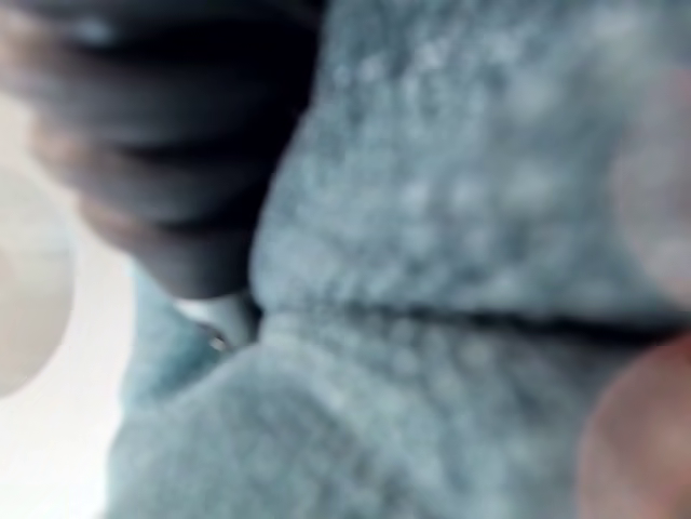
Would you say the spot at pixel (245, 355) sits under 0.028 m away from the camera? Answer: no
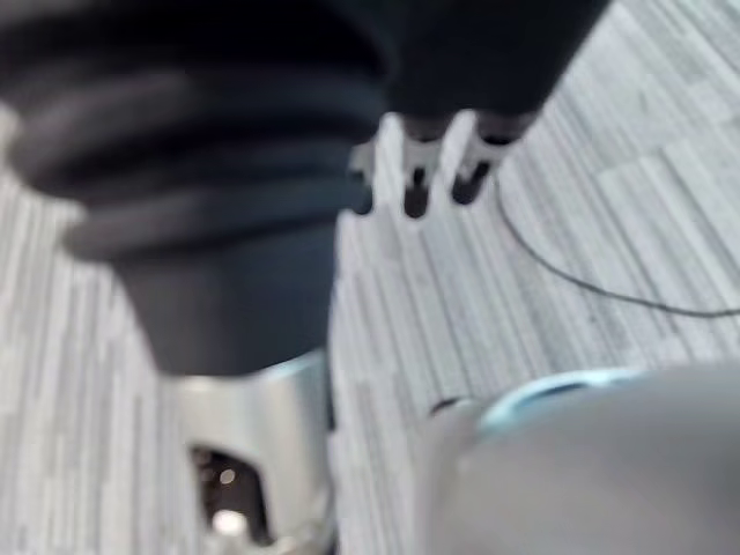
Would you say the spot at pixel (517, 364) sits under 1 m away from the camera? Answer: yes
